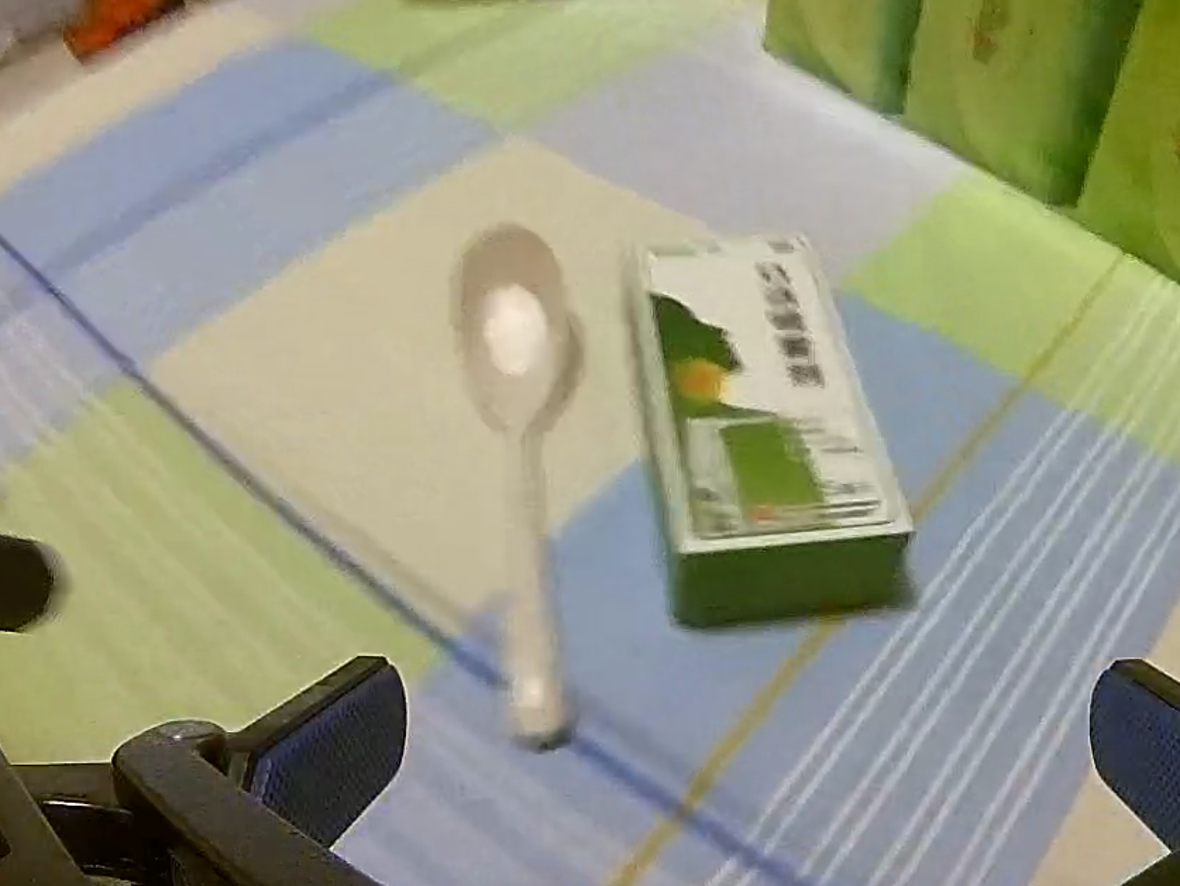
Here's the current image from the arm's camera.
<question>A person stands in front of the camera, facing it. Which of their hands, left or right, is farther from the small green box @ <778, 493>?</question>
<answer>right</answer>
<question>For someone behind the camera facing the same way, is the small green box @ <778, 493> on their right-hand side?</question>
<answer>yes</answer>
